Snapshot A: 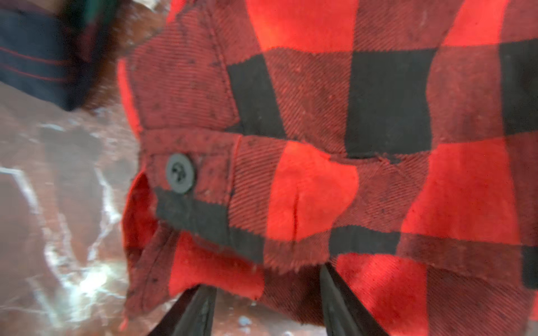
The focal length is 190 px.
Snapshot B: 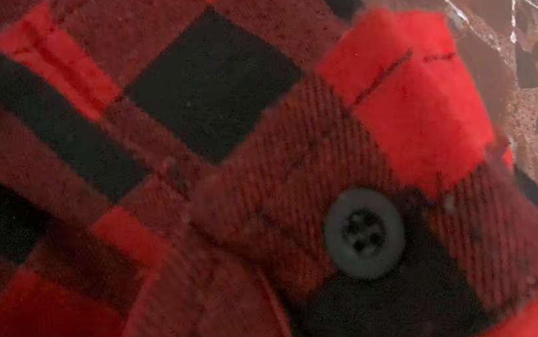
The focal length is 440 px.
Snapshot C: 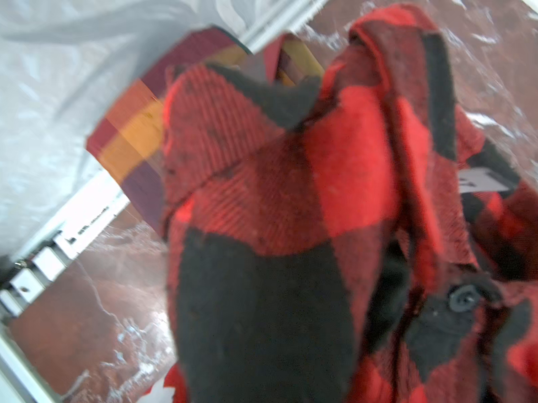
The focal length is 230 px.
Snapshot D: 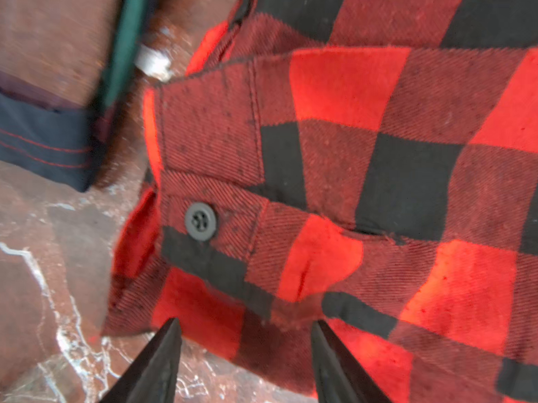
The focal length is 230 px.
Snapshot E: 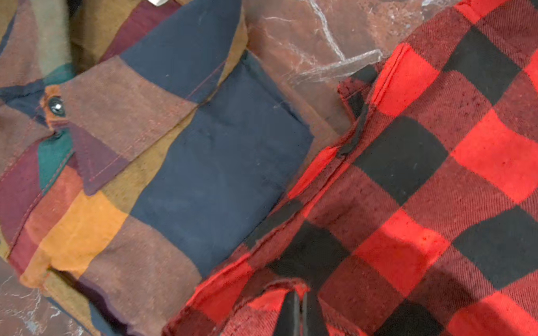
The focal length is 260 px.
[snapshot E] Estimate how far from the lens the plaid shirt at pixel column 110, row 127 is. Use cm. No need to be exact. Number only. 17
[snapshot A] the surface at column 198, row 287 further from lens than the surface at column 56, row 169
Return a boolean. False
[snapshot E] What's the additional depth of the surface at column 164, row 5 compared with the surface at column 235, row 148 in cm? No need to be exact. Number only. 3
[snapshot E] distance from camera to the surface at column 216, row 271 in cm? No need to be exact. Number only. 15
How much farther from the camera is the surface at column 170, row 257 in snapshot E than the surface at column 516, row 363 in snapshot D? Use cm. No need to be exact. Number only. 8
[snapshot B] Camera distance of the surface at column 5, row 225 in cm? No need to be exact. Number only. 13
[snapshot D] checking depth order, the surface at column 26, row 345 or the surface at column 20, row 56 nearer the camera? surface at column 20, row 56
